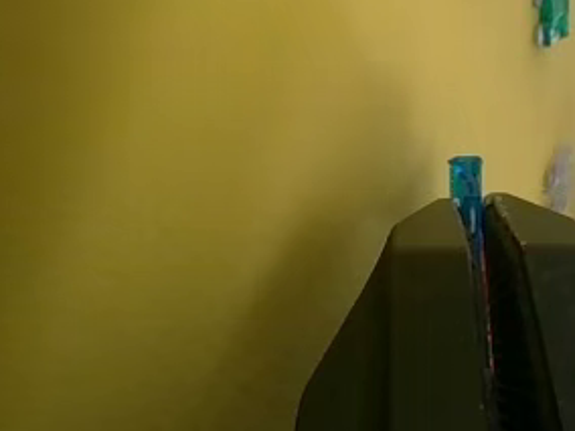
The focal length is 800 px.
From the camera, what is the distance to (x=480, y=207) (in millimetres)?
103

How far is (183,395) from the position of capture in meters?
0.074

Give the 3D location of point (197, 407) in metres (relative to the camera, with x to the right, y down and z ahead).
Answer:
(-0.008, 0.018, 0.076)

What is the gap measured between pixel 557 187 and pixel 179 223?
153 millimetres

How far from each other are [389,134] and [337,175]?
0.052 feet

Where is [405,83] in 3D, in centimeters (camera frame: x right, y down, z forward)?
(1.6, -1.8, 10.8)

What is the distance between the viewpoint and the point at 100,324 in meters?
0.065

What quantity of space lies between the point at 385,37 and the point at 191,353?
0.048m

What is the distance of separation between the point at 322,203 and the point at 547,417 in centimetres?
3.9

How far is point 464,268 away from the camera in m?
0.076

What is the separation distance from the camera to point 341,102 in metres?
0.091

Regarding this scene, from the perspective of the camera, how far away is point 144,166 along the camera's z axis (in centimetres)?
6.6

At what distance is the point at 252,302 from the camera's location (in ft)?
0.264

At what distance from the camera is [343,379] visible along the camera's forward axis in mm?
71

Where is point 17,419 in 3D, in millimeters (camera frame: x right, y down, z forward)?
(-20, 15, 60)

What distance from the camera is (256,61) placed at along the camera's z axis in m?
0.075
